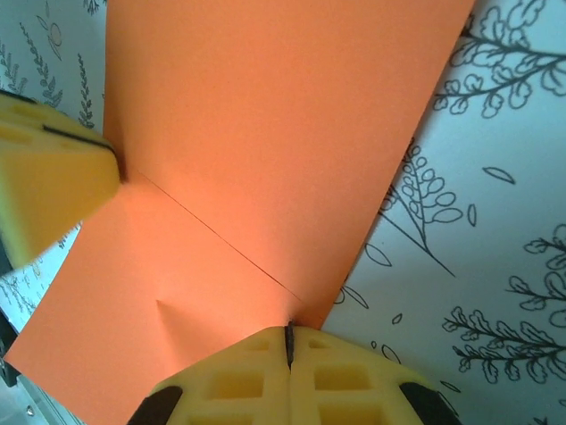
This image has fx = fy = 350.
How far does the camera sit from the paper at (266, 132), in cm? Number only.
8.0
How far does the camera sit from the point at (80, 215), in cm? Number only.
10.7
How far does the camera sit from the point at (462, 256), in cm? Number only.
6.2
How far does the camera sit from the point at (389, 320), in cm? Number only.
7.5
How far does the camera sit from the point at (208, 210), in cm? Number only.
9.9
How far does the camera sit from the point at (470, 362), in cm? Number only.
6.7
